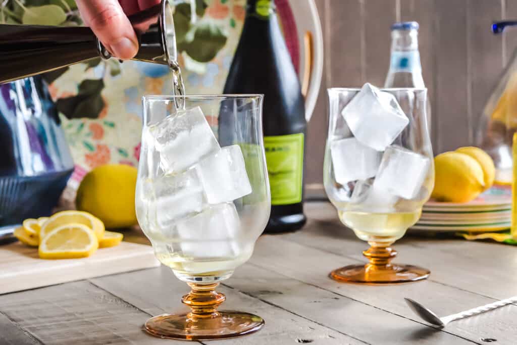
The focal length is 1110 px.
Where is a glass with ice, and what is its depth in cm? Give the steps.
Location: (203, 202)
Endpoints: (201, 96), (203, 339)
Span in pixels = √((203 - 201)² + (339 - 96)²) = 243 px
Real span ≈ 15.3 cm
Distance = focal length · real span / span in pixels = 1110 · 15.3 / 243 = 69.9 cm
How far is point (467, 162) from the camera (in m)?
1.03
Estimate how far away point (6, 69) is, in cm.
78.7
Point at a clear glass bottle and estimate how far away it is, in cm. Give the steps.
Location: (406, 60)
Endpoints: (400, 22), (429, 132)
Span in pixels = √((429 - 400)² + (132 - 22)²) = 114 px
Real span ≈ 10.7 cm
Distance = focal length · real span / span in pixels = 1110 · 10.7 / 114 = 104.2 cm
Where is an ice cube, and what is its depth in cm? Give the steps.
Location: (184, 139)
Endpoints: (160, 162), (206, 119)
Span in pixels = √((206 - 160)² + (162 - 119)²) = 63 px
Real span ≈ 3.9 cm
Distance = focal length · real span / span in pixels = 1110 · 3.9 / 63 = 68.7 cm
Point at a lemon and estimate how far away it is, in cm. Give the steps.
Location: (70, 219)
Endpoints: (43, 224), (101, 222)
Span in pixels = √((101 - 43)² + (224 - 222)²) = 58 px
Real span ≈ 5.0 cm
Distance = focal length · real span / span in pixels = 1110 · 5.0 / 58 = 95.7 cm
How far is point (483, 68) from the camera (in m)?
1.30
